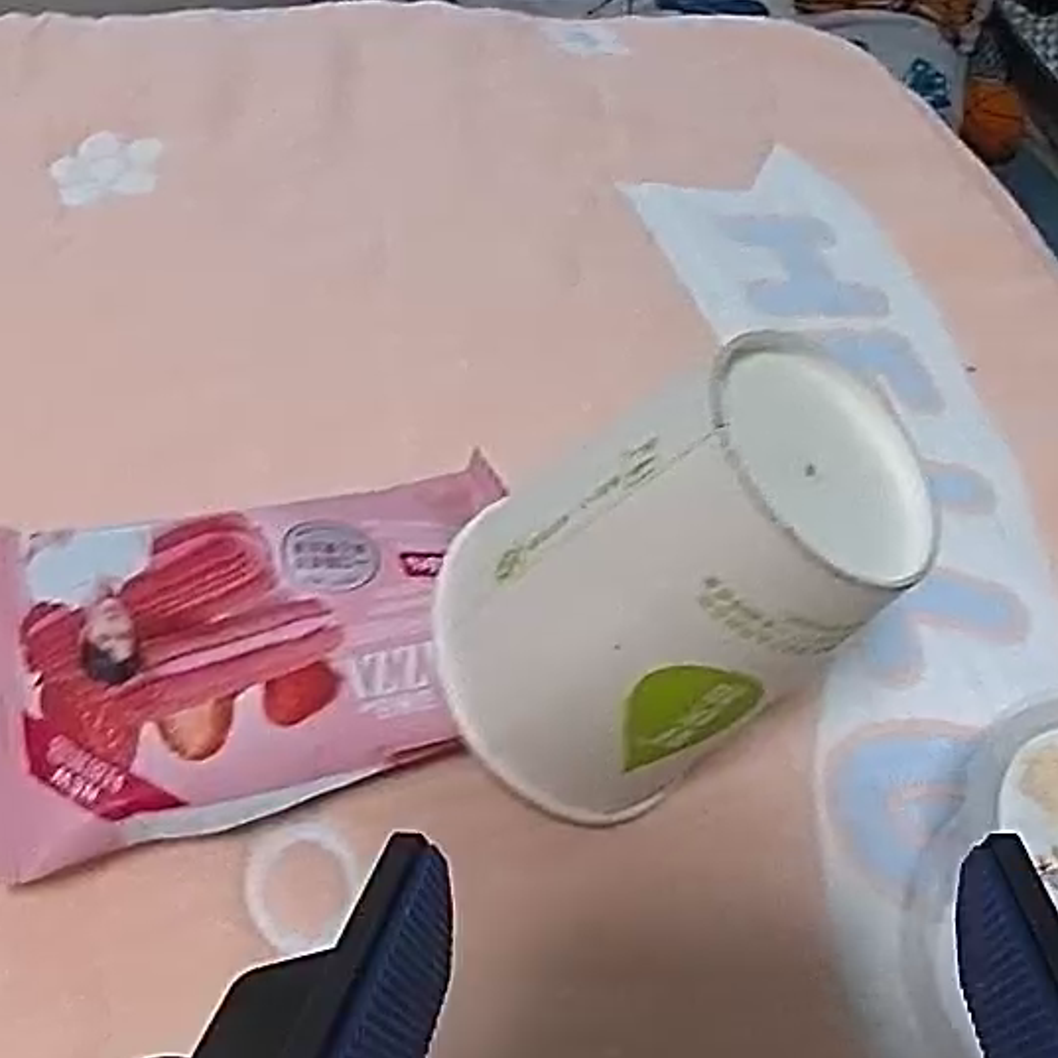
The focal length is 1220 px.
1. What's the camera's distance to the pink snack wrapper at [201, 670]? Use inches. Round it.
about 9 in
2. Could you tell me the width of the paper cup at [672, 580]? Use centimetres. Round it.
about 6 cm
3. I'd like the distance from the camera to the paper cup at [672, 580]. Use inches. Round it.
about 8 in
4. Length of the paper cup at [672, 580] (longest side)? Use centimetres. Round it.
about 10 cm
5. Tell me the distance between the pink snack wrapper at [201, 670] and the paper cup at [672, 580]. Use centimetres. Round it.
about 9 cm
